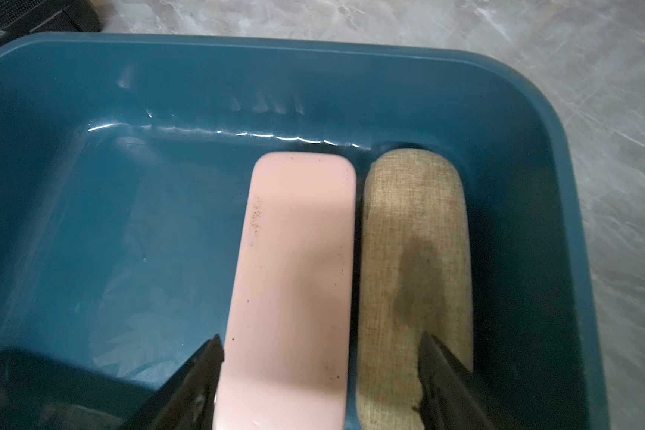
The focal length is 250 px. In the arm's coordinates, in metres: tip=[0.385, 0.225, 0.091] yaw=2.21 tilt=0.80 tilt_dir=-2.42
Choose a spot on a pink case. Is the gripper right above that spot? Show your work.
Pink case: pixel (284, 370)
Spot straight below the gripper: (322, 339)
Offset right in the image ≈ -0.021 m
Offset up in the image ≈ -0.014 m
Image right, in the arm's axes = (cos(yaw), sin(yaw)) = (cos(2.21), sin(2.21)) = (-0.597, 0.803)
Image up, in the arm's axes = (-sin(yaw), cos(yaw)) = (-0.803, -0.597)
Move = offset right * image right + offset up * image up = -0.021 * (-0.597, 0.803) + (-0.014) * (-0.803, -0.597) = (0.024, -0.009) m
New position = tip + move = (0.385, 0.225) + (0.024, -0.009) = (0.409, 0.216) m
Length of the move = sqrt(0.024^2 + (-0.009)^2) = 0.026 m
Lined up (within 0.02 m)? 0.026 >= 0.02, so no
